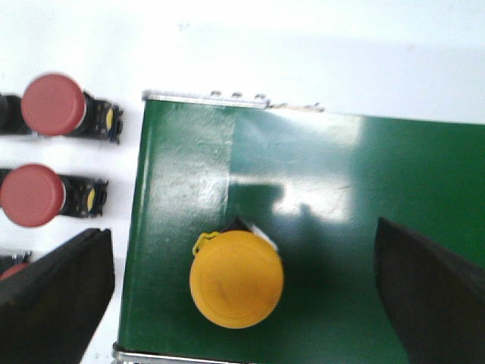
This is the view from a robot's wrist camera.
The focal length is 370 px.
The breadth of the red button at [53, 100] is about 0.038 m.
